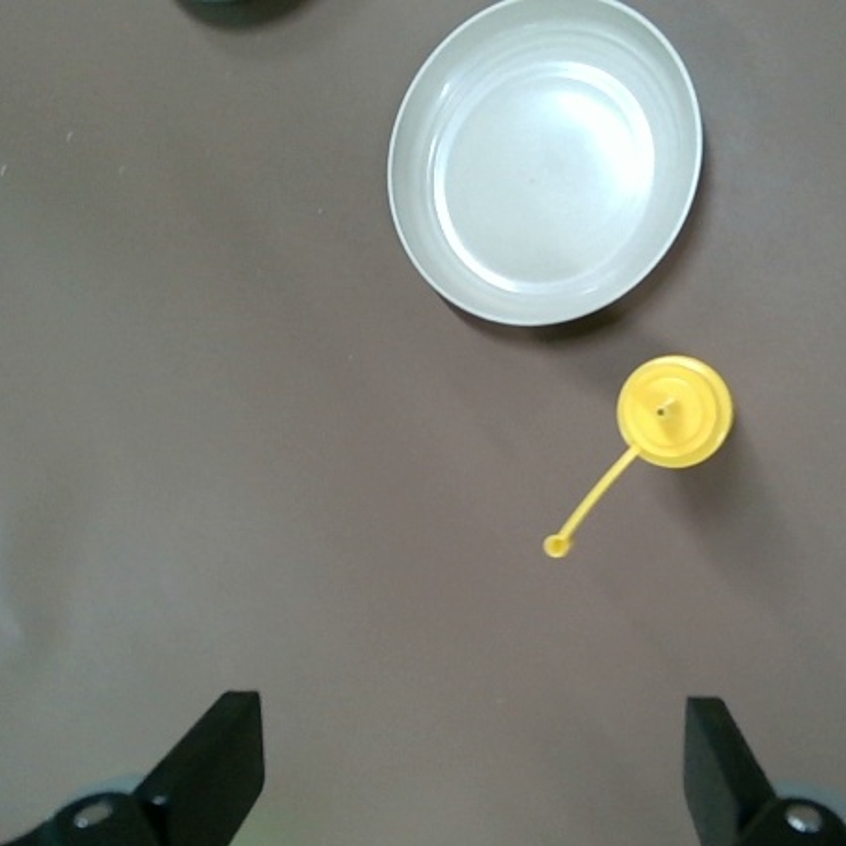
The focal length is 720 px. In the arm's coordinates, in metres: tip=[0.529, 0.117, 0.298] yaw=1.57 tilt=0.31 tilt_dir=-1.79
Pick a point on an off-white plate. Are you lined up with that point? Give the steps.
Off-white plate: at (546, 159)
Going straight down, the gripper lands at: (652, 521)
Error right in the image ≈ -0.064 m
Error up in the image ≈ 0.228 m
Image right, in the arm's axes = (cos(yaw), sin(yaw)) = (cos(1.57), sin(1.57)) = (0.001, 1.000)
Image up, in the arm's axes = (-sin(yaw), cos(yaw)) = (-1.000, 0.001)
Move = error right × image right + error up × image up = -0.064 × (0.001, 1.000) + 0.228 × (-1.000, 0.001) = (-0.228, -0.064) m
New position = tip + move = (0.529, 0.117) + (-0.228, -0.064) = (0.301, 0.053) m
Distance to move = √((-0.228)² + (-0.064)²) = 0.237 m
Lined up (within 0.02 m)? 0.237 ≥ 0.02, so no
